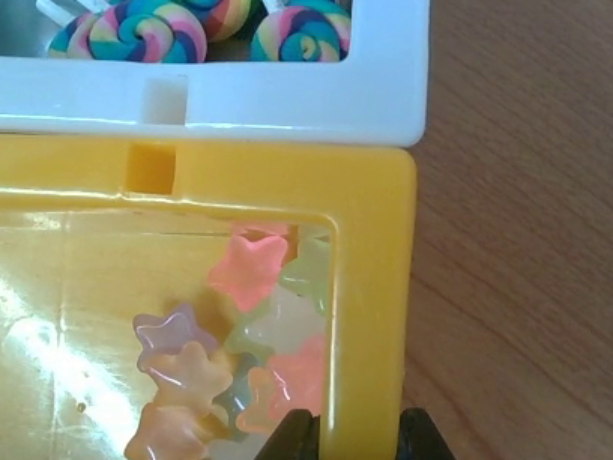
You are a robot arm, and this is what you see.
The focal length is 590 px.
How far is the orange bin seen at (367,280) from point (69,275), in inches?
~4.3 inches
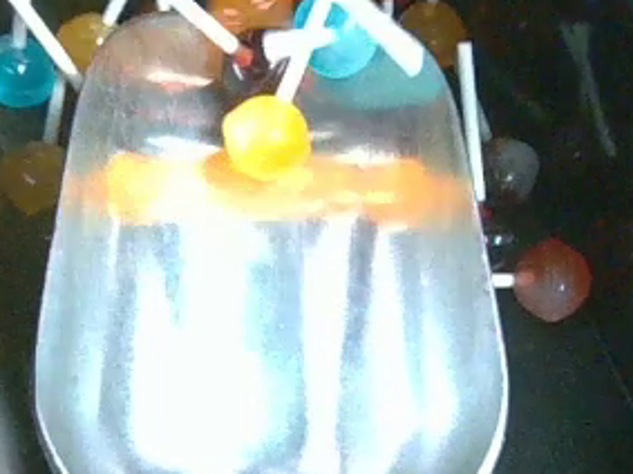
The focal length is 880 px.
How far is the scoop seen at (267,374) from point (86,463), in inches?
~1.1 inches
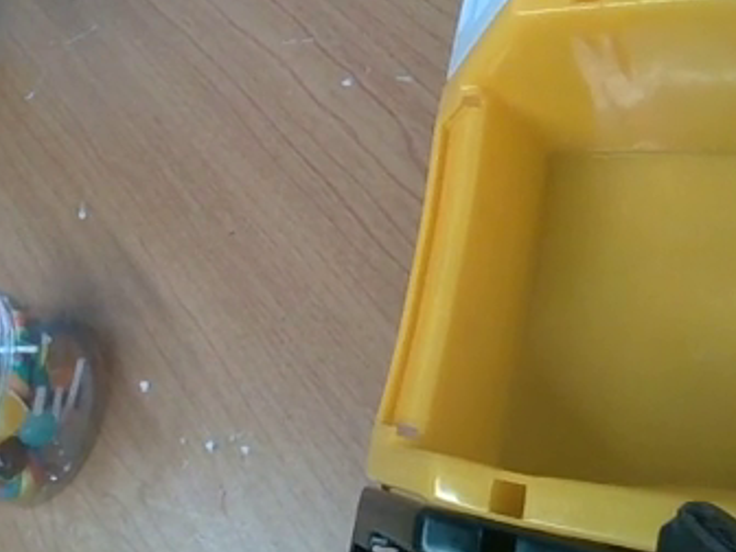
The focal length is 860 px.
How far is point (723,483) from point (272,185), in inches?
~7.2 inches
